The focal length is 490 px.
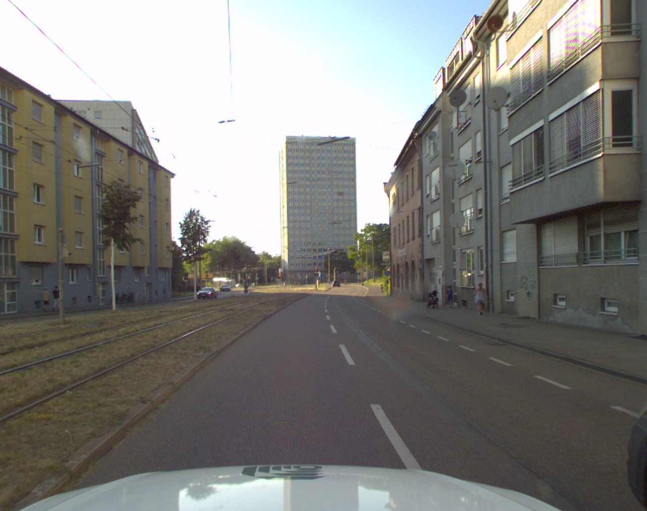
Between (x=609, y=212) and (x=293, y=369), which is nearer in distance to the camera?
(x=293, y=369)

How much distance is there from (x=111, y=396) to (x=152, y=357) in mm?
3229

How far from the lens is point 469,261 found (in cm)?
2685

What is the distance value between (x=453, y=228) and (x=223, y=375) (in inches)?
983

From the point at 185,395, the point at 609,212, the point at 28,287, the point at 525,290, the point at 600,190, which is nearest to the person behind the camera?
the point at 185,395

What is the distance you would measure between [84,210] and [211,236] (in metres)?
10.8

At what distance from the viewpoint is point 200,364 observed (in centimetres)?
860

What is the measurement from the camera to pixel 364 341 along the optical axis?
508 inches

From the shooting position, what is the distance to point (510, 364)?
9.43 metres

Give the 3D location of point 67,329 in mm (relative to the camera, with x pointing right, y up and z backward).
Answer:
(-7913, -2271, -14315)

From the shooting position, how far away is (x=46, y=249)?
32.5m

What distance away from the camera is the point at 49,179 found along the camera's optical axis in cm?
3317

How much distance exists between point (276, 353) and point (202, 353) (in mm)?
1706

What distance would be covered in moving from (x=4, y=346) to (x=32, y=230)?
24.1 m

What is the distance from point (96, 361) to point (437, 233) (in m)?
26.6

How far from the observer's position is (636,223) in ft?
43.8

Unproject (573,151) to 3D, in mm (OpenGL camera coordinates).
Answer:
(6736, 2747, -14296)

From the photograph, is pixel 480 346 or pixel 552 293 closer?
pixel 480 346

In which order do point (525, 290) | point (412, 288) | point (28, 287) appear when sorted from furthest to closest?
1. point (412, 288)
2. point (28, 287)
3. point (525, 290)

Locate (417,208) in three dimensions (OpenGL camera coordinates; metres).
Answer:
(6.95, 3.40, -38.23)

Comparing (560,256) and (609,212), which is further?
(560,256)

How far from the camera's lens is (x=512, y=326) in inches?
631

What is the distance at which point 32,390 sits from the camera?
5784mm
